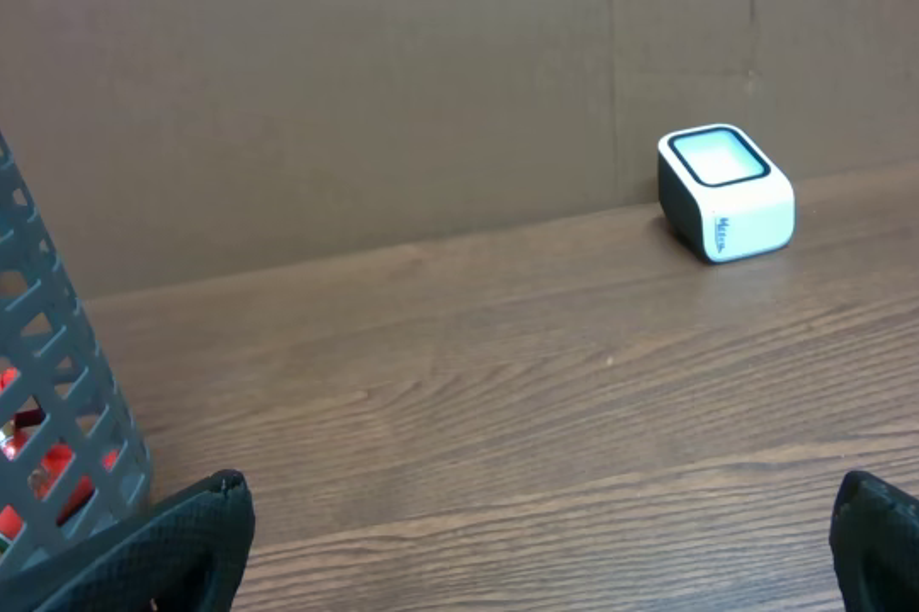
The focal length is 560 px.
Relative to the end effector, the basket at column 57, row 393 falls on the left.
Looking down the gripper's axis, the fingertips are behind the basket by 0.123 m.
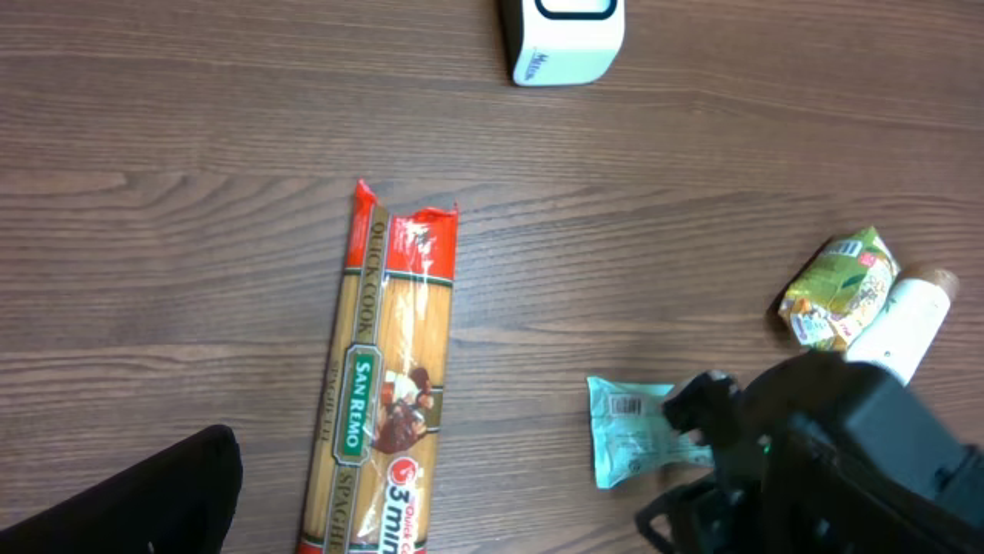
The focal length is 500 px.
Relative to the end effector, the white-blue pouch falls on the right.
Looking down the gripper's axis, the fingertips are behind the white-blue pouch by 0.243 m.
